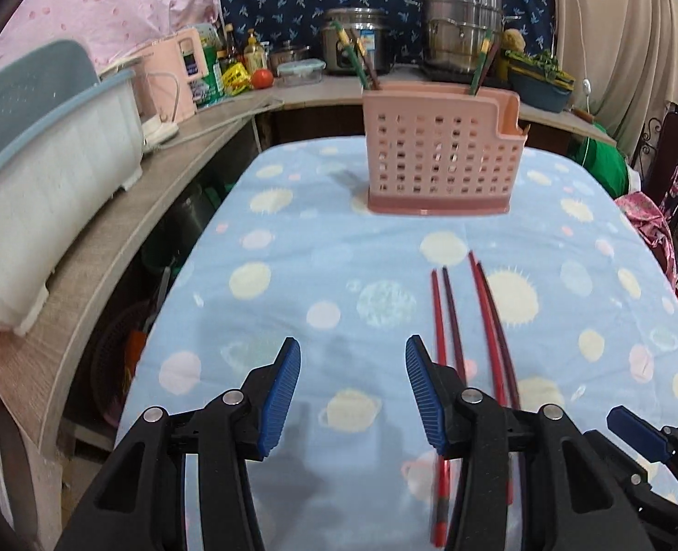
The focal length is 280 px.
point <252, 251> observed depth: 12.3 inches
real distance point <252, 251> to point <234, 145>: 19.0 inches
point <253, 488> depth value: 6.1 inches
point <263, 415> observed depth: 2.9 inches
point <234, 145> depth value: 25.3 inches
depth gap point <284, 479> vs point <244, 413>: 3.4 inches
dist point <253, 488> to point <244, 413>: 5.7 inches
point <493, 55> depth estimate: 8.5 inches
